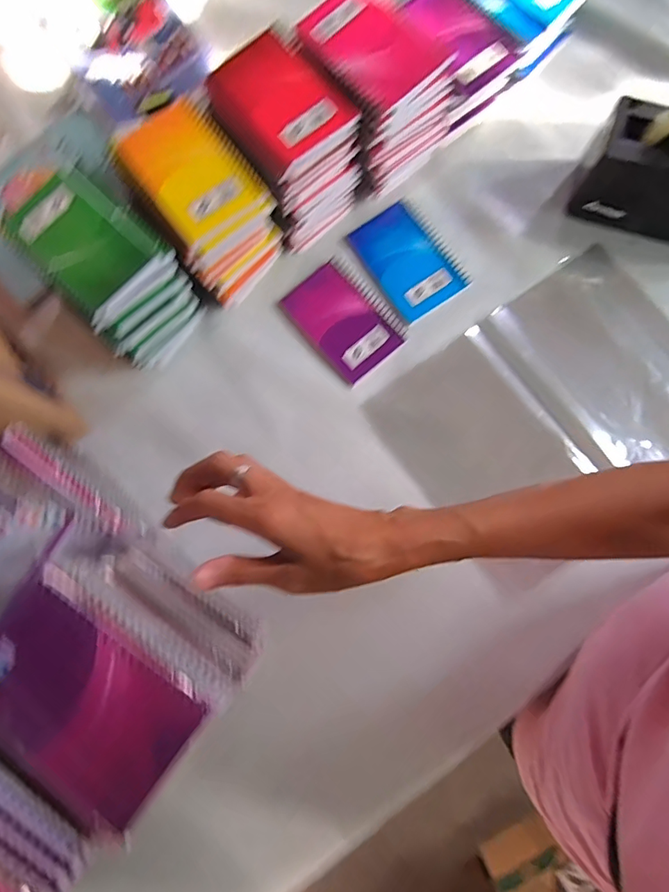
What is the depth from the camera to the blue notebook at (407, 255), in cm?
54.5
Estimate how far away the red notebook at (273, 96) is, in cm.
46.4
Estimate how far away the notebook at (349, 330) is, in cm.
53.6
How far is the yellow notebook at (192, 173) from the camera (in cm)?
45.5
